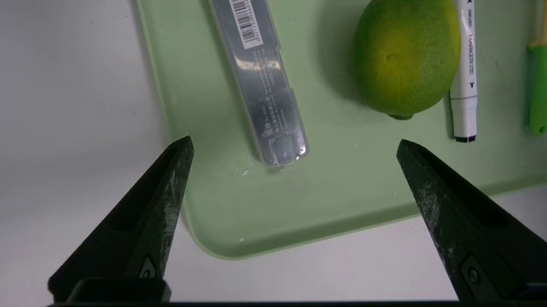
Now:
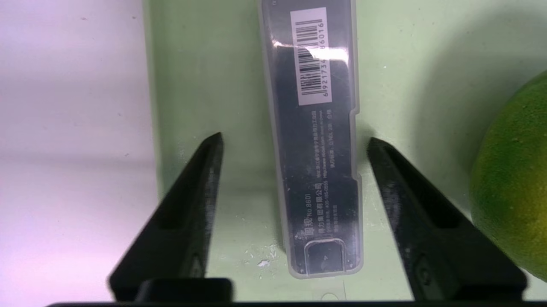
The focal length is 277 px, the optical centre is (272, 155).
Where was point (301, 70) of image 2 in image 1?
[241, 27]
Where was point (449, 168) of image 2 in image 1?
[346, 79]
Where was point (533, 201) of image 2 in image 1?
[373, 64]
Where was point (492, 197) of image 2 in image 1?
[360, 73]
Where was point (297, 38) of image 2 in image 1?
[235, 9]
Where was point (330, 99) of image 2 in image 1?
[262, 42]
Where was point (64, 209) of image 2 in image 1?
[92, 164]
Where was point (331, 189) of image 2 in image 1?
[276, 100]
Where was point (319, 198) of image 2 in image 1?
[270, 107]
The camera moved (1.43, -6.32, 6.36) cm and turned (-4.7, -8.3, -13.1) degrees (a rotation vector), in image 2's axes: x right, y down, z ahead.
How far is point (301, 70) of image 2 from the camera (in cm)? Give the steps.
Same point in image 1: (241, 27)
Lens distortion: small
With the camera's turn undone = (241, 27) rotated by (4.7, 8.3, 13.1) degrees = (314, -1)
Shift in y = -1 − 70 = -71 px
Pixels from centre = -1 − 155 = -156 px
Depth = (focal length × move down − pixels from centre × move ahead) / shift = (277 × (-6.32) − (-156) × 6.36) / (-71) = (-1750.64 − (-992.16)) / (-71) = -758.48 / (-71) = 10.7 cm
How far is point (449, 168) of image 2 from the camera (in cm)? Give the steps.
Same point in image 1: (346, 79)
Lens distortion: small
With the camera's turn undone = (346, 79) rotated by (4.7, 8.3, 13.1) degrees = (413, 74)
Shift in y = 74 − 168 = -94 px
Pixels from centre = 74 − 155 = -81 px
Depth = (focal length × move down − pixels from centre × move ahead) / shift = (277 × (-6.32) − (-81) × 6.36) / (-94) = (-1750.64 − (-515.16)) / (-94) = -1235.48 / (-94) = 13.1 cm
